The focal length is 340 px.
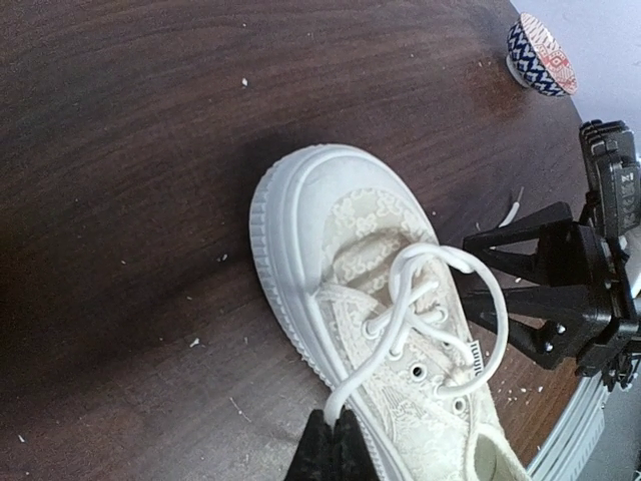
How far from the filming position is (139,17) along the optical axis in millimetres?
168

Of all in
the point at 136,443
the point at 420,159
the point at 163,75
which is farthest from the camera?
the point at 420,159

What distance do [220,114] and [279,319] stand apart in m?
0.124

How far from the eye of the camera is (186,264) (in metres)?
0.166

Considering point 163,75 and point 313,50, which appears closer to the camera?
point 163,75

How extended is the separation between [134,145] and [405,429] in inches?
8.00

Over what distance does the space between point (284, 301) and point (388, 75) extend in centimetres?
19.9

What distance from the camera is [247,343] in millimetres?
172

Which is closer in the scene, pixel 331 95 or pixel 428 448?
pixel 428 448

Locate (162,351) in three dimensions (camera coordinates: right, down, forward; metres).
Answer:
(-0.085, 0.051, 0.153)

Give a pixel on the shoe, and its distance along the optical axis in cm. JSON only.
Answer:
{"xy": [331, 200], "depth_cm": 14.9}

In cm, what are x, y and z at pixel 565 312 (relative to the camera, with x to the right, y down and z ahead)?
(12.1, 3.1, 14.1)

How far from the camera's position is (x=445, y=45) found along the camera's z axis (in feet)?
0.939

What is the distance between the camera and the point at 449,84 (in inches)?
10.82

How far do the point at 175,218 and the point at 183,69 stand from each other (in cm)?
9.8

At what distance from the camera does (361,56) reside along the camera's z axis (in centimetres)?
23.6

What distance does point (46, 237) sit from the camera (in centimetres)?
13.4

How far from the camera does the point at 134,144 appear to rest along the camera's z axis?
161mm
